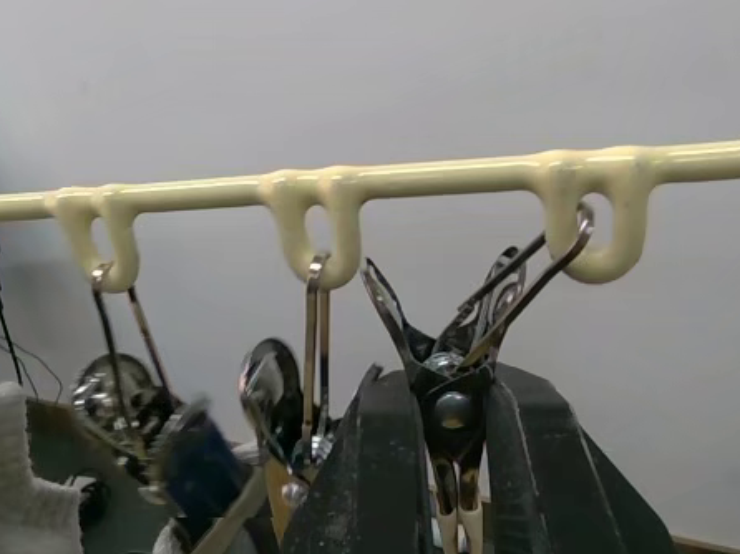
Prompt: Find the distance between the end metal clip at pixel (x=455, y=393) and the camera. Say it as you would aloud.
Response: Nine centimetres.

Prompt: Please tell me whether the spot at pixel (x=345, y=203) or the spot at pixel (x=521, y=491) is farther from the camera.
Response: The spot at pixel (x=345, y=203).

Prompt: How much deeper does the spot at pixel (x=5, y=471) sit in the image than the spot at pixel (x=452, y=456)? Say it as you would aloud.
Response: Ten centimetres.

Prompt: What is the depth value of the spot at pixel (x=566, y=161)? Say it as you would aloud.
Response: Ten centimetres.

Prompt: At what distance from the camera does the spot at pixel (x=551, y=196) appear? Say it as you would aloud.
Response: Ten centimetres.

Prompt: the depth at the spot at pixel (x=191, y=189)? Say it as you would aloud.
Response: Thirteen centimetres.

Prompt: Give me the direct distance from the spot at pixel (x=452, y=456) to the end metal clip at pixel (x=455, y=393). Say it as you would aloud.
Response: One centimetre.

